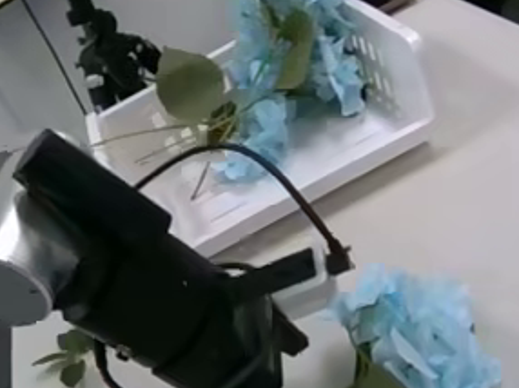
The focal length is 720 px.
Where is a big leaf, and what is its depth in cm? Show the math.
Pixel: (184, 86)
Endpoints: (191, 53), (191, 124)
Size in pixels = 124 − 53 = 71 px
Physical size ≈ 9.1 cm
Depth = focal length × physical size / size in pixels = 720 × 9.1 / 71 = 92.3 cm
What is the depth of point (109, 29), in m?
1.187
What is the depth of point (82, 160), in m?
0.420
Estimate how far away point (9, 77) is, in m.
2.422
